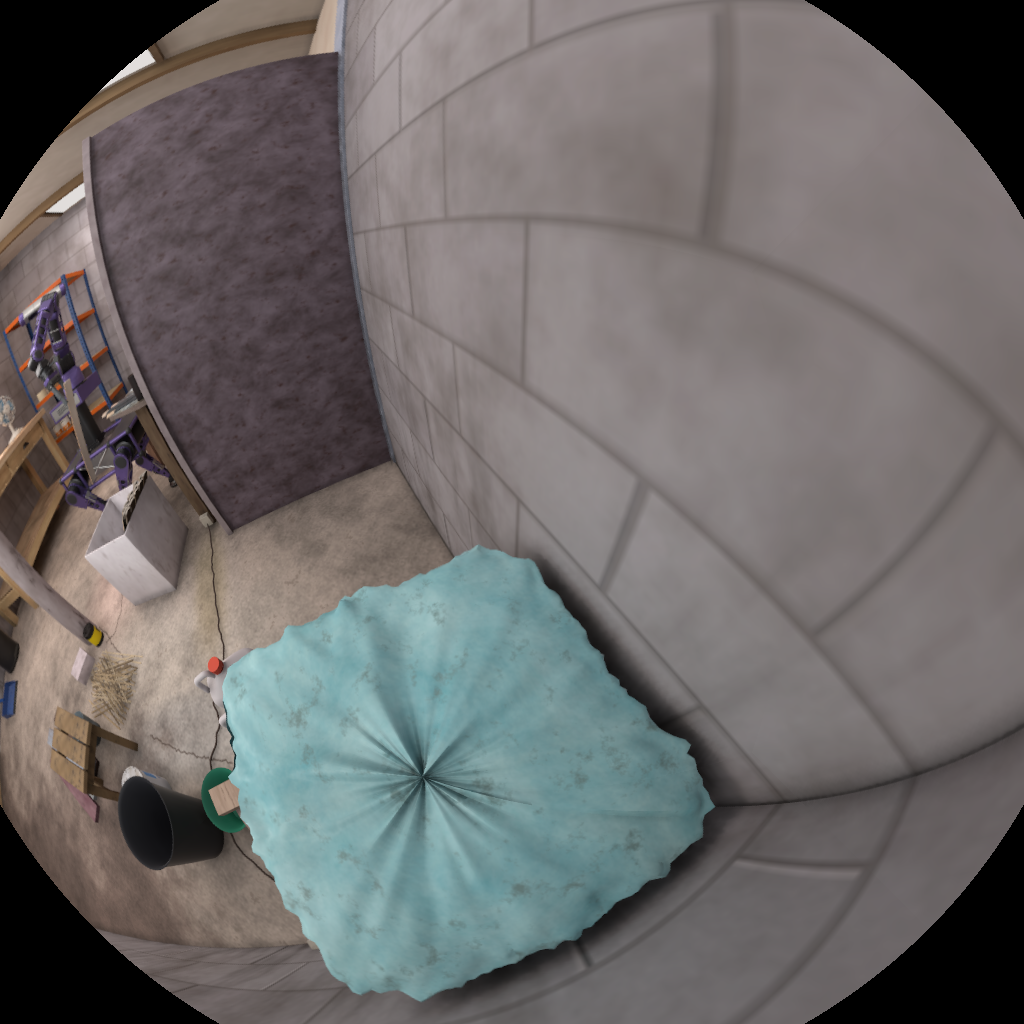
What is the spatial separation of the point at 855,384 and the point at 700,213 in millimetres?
138

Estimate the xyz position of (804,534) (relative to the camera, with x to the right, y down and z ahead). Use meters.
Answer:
(0.194, 0.015, 0.180)

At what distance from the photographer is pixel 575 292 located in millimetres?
271

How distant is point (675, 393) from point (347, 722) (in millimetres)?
482

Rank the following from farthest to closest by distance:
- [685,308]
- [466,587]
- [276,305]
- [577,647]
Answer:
[276,305], [466,587], [577,647], [685,308]

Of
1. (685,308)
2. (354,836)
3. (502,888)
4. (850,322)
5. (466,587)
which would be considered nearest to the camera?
(850,322)

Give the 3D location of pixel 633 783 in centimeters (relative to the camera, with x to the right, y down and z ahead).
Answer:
(13.7, 30.7, 30.3)

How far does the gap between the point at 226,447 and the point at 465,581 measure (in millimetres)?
1223

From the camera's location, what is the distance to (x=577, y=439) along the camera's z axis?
36.6cm

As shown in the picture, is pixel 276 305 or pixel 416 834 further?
pixel 276 305

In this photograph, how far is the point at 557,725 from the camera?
14.10 inches

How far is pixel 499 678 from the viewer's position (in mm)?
394

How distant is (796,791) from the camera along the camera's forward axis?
0.698 feet

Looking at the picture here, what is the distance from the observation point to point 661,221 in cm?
16.9

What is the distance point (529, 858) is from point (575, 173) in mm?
643

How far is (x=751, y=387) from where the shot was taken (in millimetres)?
179

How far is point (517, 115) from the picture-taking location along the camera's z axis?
0.19m

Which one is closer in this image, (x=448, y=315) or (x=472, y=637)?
(x=472, y=637)

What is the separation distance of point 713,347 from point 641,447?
11.5 cm

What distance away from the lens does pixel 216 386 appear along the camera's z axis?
891 millimetres

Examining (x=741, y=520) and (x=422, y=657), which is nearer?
(x=741, y=520)

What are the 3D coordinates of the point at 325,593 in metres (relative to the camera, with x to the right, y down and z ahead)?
(-0.644, 0.281, 1.090)

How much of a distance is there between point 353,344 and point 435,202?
0.90 metres
